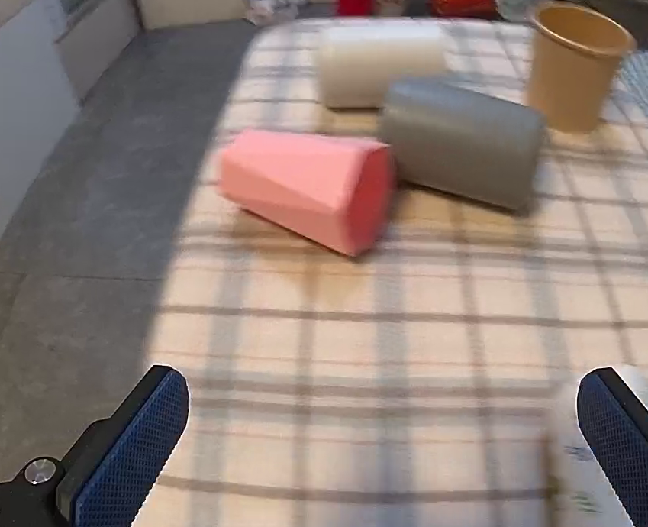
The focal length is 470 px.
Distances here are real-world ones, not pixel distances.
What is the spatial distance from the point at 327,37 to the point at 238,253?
0.182 m

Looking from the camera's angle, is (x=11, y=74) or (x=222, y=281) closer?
(x=222, y=281)

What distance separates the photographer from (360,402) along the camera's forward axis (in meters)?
0.235

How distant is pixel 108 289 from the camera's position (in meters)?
0.936

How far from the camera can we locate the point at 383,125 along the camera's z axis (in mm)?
280

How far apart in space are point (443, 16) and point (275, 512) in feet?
5.726

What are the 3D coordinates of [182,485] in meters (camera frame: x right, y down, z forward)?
(-0.074, 0.112, 0.213)

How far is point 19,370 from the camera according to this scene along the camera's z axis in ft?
2.703

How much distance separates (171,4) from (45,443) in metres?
1.680

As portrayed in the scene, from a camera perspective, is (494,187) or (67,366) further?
(67,366)

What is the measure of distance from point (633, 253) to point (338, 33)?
27.6 cm

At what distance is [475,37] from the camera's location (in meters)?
0.457

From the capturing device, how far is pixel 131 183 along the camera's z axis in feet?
3.731

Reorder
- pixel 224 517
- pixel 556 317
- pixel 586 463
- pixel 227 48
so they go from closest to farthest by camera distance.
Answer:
1. pixel 586 463
2. pixel 224 517
3. pixel 556 317
4. pixel 227 48

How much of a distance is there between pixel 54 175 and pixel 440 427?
1.338 meters

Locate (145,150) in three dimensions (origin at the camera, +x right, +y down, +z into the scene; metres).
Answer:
(-0.503, -0.302, 1.215)

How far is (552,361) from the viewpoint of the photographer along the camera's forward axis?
0.235 meters

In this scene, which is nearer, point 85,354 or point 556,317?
point 556,317

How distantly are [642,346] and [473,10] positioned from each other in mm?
1684

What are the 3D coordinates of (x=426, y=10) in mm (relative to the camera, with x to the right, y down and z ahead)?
(365, -952, 1556)

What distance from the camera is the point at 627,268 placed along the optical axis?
0.265 m

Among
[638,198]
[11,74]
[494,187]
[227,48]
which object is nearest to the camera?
[494,187]

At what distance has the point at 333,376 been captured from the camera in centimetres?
24.5
